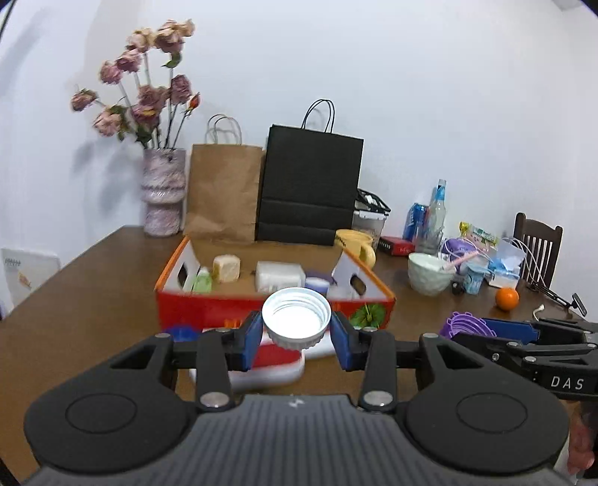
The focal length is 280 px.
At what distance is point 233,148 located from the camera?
2.379 ft

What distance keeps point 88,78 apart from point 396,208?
1.167m

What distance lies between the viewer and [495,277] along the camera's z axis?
0.681 m

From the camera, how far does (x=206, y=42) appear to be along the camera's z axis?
642 millimetres

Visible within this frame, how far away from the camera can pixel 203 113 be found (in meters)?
0.720

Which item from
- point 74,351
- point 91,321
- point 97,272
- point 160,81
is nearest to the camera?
point 74,351

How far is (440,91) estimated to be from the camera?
30.38 inches

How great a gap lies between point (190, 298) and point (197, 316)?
0.027 metres

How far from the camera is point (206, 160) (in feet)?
2.397

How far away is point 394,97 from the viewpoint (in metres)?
0.769

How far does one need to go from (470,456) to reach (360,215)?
0.762 m

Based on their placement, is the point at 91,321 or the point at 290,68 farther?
the point at 290,68

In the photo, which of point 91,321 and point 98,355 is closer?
point 98,355

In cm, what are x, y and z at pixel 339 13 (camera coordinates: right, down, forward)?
(13.5, -76.3, 65.2)

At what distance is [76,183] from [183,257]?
66.7 centimetres

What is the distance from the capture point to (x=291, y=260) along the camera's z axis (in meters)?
0.574

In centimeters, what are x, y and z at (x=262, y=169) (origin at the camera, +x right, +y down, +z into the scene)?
(-9.8, -22.1, 74.3)

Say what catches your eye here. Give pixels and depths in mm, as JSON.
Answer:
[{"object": "box", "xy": [224, 310], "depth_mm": 336}, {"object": "round white ribbed plastic cap", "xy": [296, 318], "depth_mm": 155}, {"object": "vase", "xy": [163, 190], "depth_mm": 668}]
